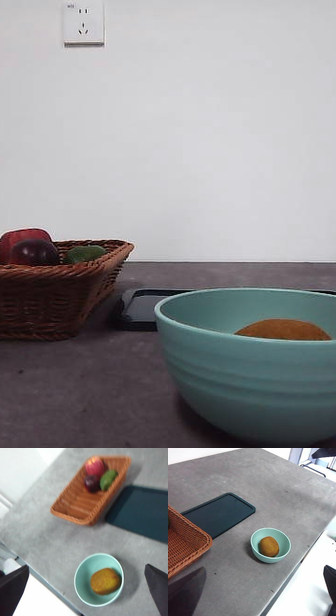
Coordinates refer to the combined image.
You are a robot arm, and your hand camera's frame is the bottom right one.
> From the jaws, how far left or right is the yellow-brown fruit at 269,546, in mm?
About 10 mm to the right.
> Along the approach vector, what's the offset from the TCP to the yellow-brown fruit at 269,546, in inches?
Around 12.5 in to go.
